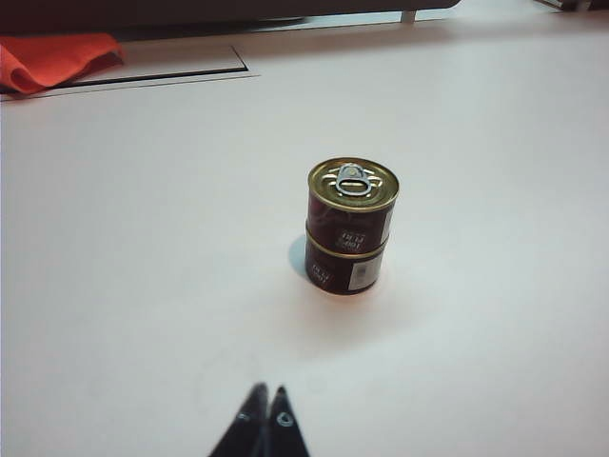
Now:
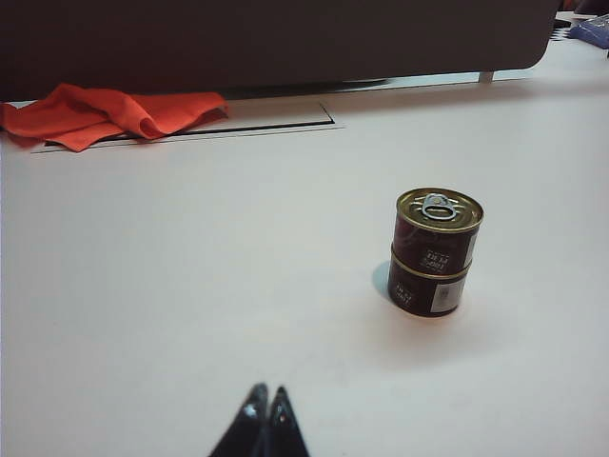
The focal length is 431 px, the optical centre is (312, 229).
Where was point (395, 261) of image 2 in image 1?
[310, 240]
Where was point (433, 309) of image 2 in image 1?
[351, 287]
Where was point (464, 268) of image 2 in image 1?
[381, 244]
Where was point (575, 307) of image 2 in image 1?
[490, 272]
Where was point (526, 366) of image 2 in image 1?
[443, 341]
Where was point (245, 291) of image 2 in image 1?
[144, 281]
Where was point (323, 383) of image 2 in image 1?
[233, 383]
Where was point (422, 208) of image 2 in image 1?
[336, 182]
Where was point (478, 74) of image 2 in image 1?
[400, 14]
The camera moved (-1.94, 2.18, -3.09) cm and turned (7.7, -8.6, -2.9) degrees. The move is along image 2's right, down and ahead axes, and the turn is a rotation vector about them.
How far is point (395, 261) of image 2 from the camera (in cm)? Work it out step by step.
Same point in image 1: (310, 240)
Lens distortion: small
With the camera's turn undone = (310, 240) rotated by (-7.7, 8.6, 2.9) degrees = (374, 301)
Shift in y = 301 - 261 = 40 px
Pixels from centre = 301 - 229 = 72 px
Depth = (focal length * move down - pixels from centre * move ahead) / shift = (431 * 2.18 - 72 * (-3.09)) / 40 = (939.58 - (-222.48)) / 40 = 1162.06 / 40 = 29.1 cm
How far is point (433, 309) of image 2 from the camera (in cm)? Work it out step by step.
Same point in image 1: (351, 287)
Lens distortion: small
With the camera's turn undone = (351, 287) rotated by (-7.7, 8.6, 2.9) degrees = (415, 354)
Shift in y = 354 - 309 = 45 px
Pixels from centre = 354 - 229 = 125 px
Depth = (focal length * move down - pixels from centre * move ahead) / shift = (431 * 2.18 - 125 * (-3.09)) / 45 = (939.58 - (-386.25)) / 45 = 1325.83 / 45 = 29.5 cm
